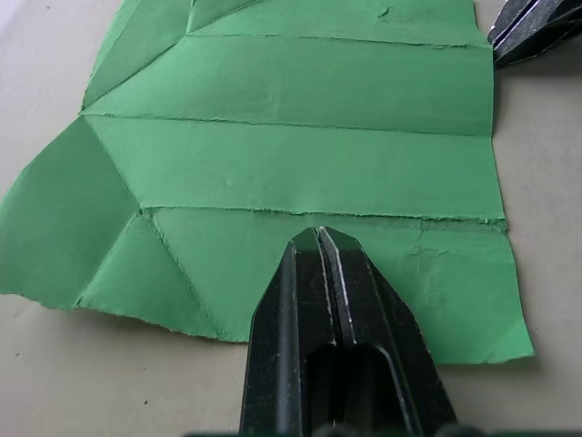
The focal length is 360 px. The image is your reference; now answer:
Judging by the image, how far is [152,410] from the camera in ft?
0.286

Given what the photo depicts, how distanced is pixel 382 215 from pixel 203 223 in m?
0.051

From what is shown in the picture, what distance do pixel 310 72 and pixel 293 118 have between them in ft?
0.066

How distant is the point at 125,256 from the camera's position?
95mm

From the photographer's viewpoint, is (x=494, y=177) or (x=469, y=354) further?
(x=494, y=177)

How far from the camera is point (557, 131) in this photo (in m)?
0.116

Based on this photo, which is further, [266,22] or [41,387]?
[266,22]

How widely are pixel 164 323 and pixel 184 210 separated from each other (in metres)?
0.032

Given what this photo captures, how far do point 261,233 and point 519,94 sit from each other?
0.102 m

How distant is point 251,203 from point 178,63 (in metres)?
0.063

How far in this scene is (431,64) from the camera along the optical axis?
0.130 meters

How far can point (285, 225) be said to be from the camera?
10.2cm

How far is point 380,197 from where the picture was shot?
106mm

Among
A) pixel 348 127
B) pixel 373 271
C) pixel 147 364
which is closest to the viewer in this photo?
pixel 373 271

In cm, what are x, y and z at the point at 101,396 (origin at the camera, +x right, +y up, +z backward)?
(-4.8, -4.5, -8.9)

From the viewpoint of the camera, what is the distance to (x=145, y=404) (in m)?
0.088

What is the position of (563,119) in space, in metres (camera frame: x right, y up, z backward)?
(0.091, 0.032, -0.118)

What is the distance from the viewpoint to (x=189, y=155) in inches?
4.46

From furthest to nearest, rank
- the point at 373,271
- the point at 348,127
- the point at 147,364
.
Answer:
the point at 348,127, the point at 147,364, the point at 373,271

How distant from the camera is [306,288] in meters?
0.067

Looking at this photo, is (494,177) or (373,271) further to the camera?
(494,177)

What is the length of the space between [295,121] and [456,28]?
0.078 meters

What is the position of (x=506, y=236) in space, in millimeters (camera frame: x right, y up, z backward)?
(62, -5, -102)
